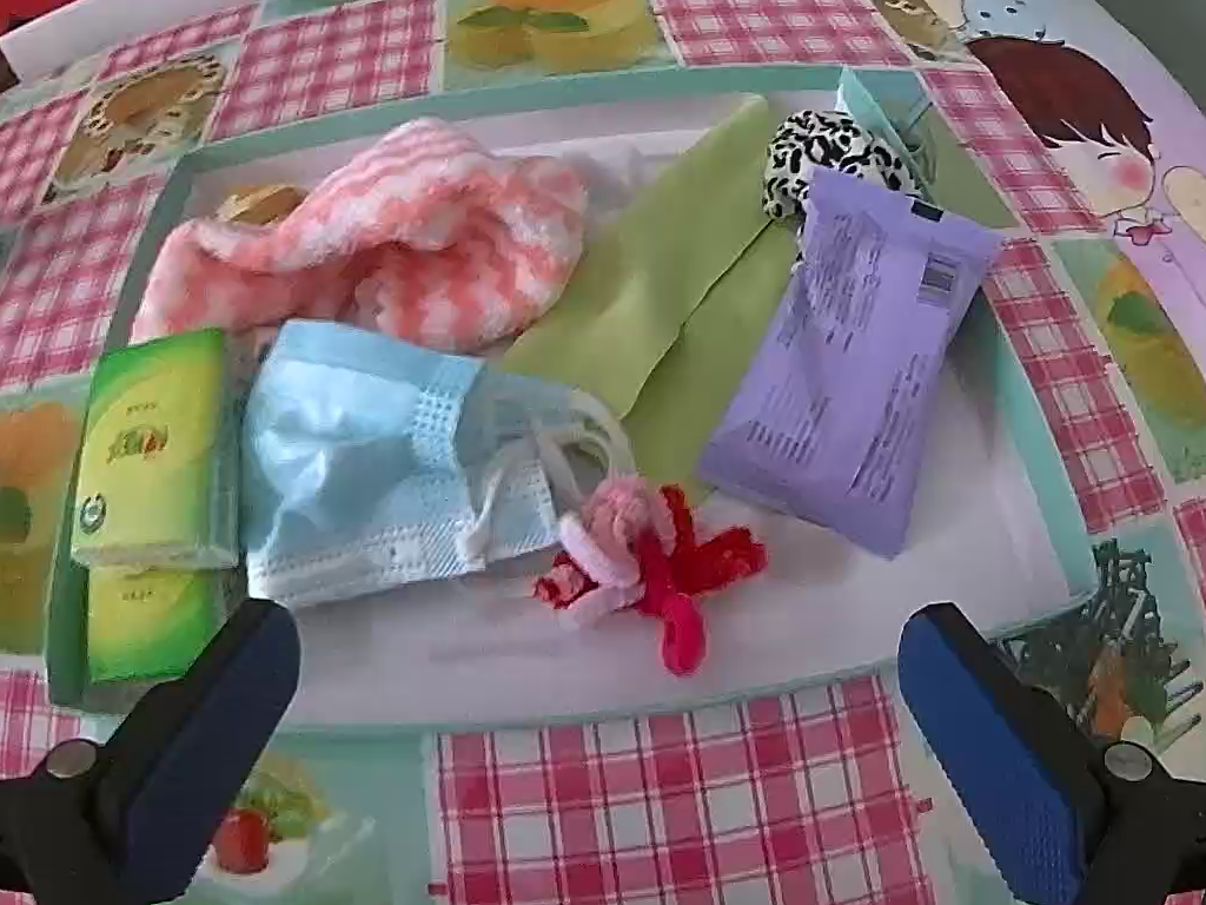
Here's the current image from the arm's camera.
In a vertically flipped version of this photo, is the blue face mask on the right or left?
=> left
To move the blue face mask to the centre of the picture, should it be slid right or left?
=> right
